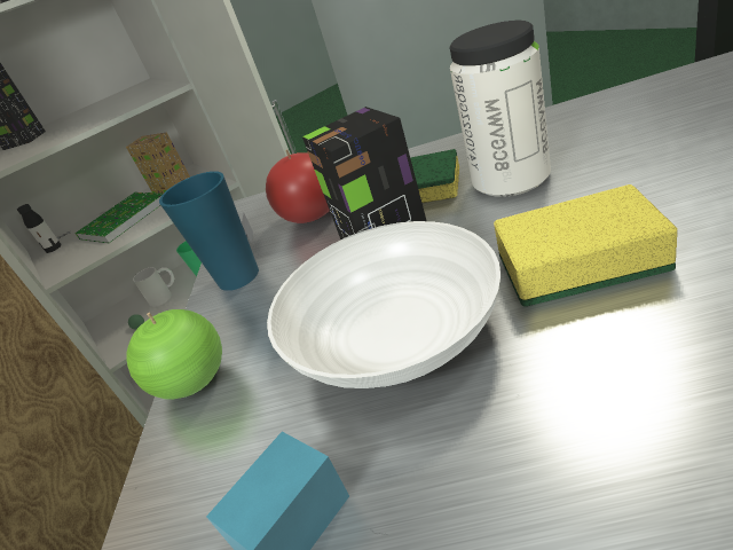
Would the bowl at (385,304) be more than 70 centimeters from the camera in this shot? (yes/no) No
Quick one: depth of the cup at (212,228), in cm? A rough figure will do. 50
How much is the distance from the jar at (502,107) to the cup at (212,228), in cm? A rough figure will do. 29
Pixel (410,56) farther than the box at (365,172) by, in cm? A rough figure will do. 175
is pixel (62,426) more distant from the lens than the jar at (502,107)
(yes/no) Yes
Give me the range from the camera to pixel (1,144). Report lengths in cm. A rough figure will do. 128
